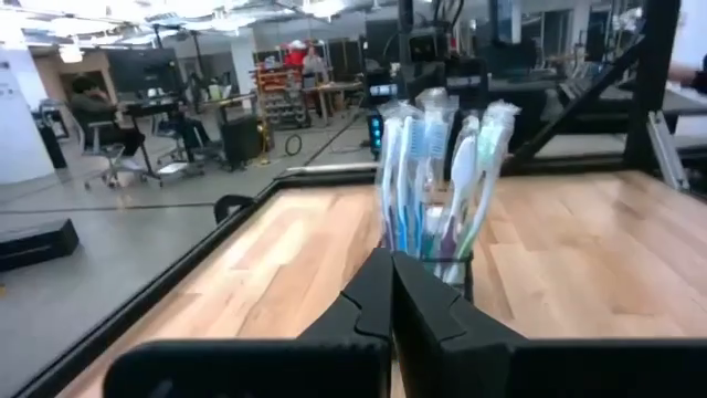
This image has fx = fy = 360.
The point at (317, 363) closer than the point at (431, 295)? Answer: Yes.
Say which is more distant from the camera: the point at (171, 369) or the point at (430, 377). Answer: The point at (430, 377).
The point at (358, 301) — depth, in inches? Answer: 2.8 inches.
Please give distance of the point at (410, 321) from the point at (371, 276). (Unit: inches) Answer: 0.5 inches.
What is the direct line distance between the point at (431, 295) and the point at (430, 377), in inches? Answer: 0.6 inches.
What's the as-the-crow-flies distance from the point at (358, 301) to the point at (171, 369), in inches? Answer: 1.6 inches.
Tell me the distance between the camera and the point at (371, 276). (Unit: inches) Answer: 3.3 inches.
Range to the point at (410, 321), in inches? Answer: 3.1 inches.
